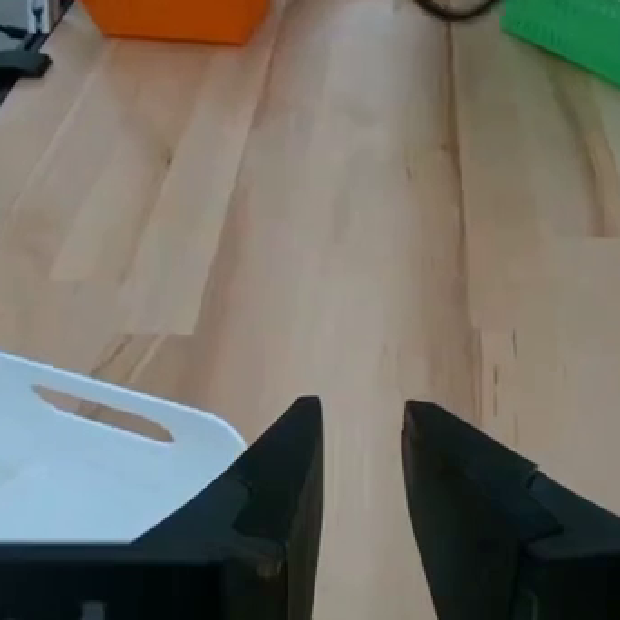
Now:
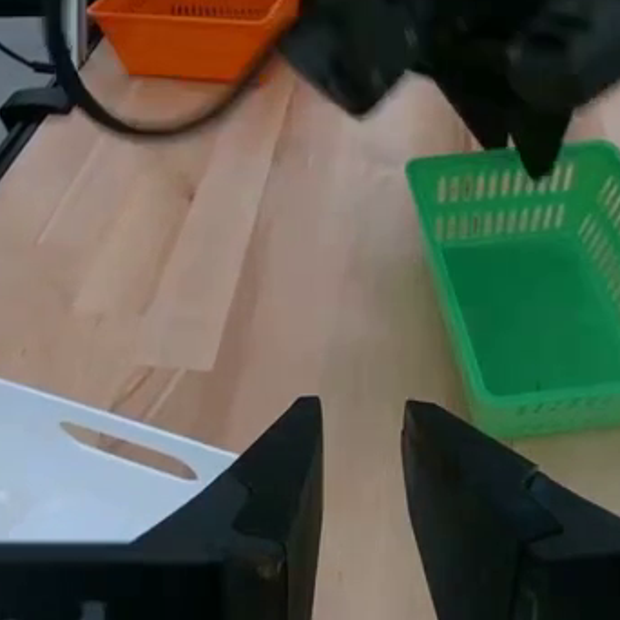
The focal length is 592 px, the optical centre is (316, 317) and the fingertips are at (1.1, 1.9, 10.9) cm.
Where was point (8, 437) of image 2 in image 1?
out of view
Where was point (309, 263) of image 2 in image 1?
[290, 226]
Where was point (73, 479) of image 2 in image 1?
[51, 445]
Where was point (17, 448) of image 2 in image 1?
out of view
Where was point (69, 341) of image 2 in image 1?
[47, 309]
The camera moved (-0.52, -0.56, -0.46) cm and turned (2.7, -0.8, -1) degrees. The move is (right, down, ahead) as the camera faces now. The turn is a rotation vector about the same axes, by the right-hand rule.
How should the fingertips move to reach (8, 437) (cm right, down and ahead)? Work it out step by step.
Same point in image 1: out of view, so can't triangulate
Depth ~ 23.4 cm
Right of the camera = (x - centre x) * depth / focal length = (8 - 316) * 23.4 / 592 = -12.2 cm
Down from the camera = (y - centre y) * depth / focal length = (437 - 317) * 23.4 / 592 = 4.7 cm
From the fingertips = (right, down, depth) - fingertips = (-12.2, 4.7, 23.4) - (1.1, 1.9, 10.9) = (-13.3, 2.8, 12.5) cm
Between the fingers? no
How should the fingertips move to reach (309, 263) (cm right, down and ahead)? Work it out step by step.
Same point in image 1: (290, 226)
Lens distortion: small
With the camera's turn undone = (290, 226) rotated by (-2.7, 0.8, 1) degrees = (300, 254)
Parallax in x = 300 - 309 = -9 px, too small to triangulate
Depth ~ 34.9 cm
Right of the camera = (x - centre x) * depth / focal length = (309 - 316) * 34.9 / 592 = -0.4 cm
Down from the camera = (y - centre y) * depth / focal length = (263 - 317) * 34.9 / 592 = -3.2 cm
From the fingertips = (right, down, depth) - fingertips = (-0.4, -3.2, 34.9) - (1.1, 1.9, 10.9) = (-1.5, -5.1, 24.0) cm
Between the fingers? no
